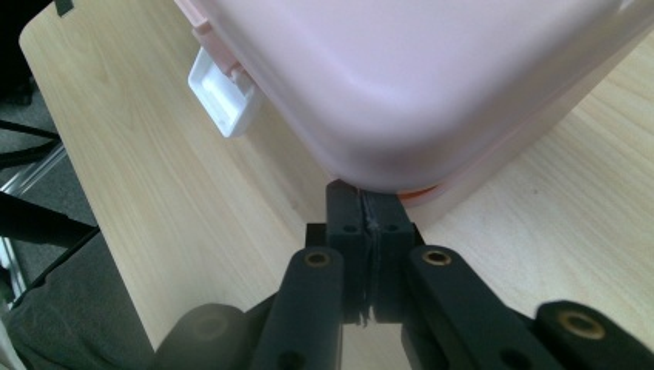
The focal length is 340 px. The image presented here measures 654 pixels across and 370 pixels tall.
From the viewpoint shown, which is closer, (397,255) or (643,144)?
(397,255)

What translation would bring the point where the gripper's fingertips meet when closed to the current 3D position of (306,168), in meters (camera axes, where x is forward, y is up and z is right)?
(0.143, 0.018, -0.024)

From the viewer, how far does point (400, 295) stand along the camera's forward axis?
80 mm

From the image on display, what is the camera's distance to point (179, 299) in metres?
0.256

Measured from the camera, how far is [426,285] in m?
0.064

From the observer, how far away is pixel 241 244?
0.255 meters

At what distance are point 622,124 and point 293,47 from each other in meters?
0.232

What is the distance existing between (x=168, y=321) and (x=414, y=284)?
0.802 ft

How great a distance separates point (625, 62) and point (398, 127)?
0.787ft

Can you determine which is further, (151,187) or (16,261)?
(16,261)

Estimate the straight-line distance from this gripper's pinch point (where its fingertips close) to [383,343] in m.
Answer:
0.142

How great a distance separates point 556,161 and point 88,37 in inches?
17.93

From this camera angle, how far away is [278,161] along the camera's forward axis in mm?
264

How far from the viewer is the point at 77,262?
0.373 m

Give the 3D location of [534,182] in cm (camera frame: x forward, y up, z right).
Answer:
(21.5, 0.1, 13.4)

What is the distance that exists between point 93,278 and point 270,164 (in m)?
0.254

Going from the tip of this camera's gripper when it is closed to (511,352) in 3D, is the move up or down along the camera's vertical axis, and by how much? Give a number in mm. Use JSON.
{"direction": "down", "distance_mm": 18}

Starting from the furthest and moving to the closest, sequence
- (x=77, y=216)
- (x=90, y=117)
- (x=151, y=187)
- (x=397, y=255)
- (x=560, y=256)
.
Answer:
(x=77, y=216) → (x=90, y=117) → (x=151, y=187) → (x=560, y=256) → (x=397, y=255)

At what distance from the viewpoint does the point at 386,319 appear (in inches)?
3.20

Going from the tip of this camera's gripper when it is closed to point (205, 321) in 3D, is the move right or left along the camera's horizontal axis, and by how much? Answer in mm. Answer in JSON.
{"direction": "left", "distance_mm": 30}

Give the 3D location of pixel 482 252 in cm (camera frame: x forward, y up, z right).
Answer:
(21.3, -4.3, 9.9)

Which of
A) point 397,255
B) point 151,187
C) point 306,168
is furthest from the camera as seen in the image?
point 151,187

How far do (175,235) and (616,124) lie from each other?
1.060 ft

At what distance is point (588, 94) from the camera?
8.65 inches

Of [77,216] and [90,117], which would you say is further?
[77,216]

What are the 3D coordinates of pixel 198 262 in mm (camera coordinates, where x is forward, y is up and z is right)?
(260, -61, -100)

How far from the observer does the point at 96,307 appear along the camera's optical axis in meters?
0.347
